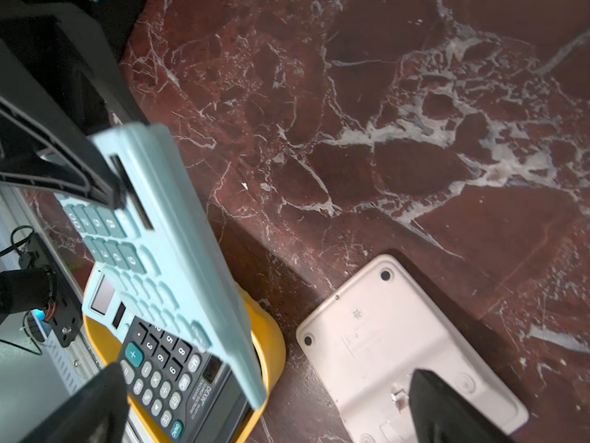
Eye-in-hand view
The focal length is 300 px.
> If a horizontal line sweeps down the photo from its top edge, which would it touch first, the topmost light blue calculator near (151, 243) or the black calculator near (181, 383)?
The topmost light blue calculator.
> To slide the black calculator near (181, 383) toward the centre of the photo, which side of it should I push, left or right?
Left.
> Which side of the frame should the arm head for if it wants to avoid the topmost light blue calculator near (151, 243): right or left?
Right.
